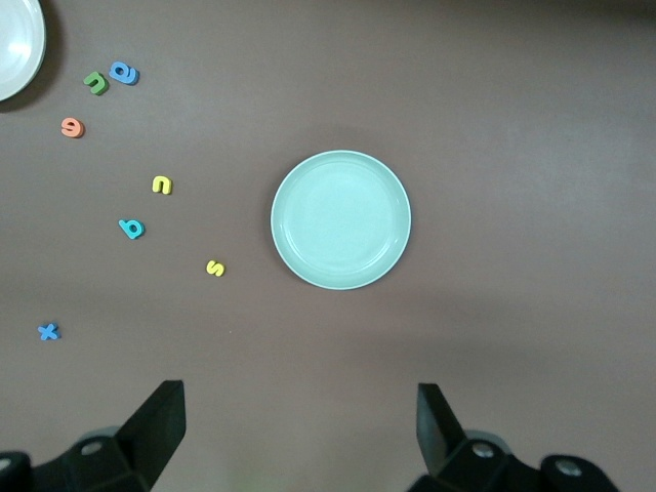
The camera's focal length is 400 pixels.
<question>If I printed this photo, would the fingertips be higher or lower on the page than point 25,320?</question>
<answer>In the photo, the fingertips appear lower than point 25,320.</answer>
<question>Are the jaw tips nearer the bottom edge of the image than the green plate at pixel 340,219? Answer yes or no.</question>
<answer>Yes.</answer>
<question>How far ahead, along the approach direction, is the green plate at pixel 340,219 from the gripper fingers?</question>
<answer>Estimated 0.425m.</answer>
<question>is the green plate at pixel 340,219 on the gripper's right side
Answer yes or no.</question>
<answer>yes</answer>
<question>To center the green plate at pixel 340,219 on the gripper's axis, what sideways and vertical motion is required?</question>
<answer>Go 0.030m right and 0.051m up.</answer>
